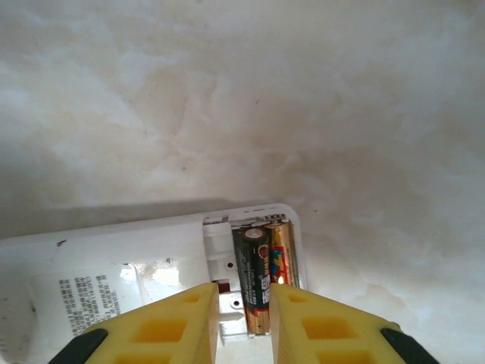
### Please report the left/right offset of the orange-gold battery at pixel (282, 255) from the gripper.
0.014 m to the right

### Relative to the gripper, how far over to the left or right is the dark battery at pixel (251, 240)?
0.003 m to the right

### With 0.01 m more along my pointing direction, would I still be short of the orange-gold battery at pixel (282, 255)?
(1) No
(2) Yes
2

